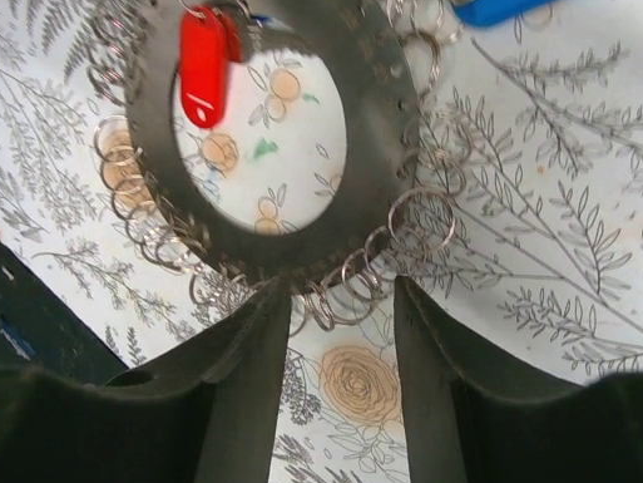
The z-distance from the camera to pixel (237, 334) is 9.8 cm.
The z-distance from the camera to pixel (515, 311) is 17.1 cm.
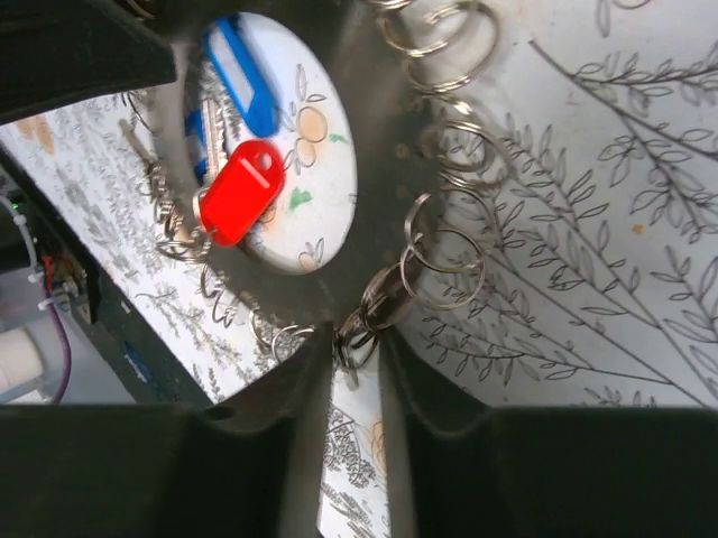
The z-distance from the camera to pixel (401, 307) is 14.2 cm.
The z-distance from the camera to pixel (222, 278) is 20.8 cm.
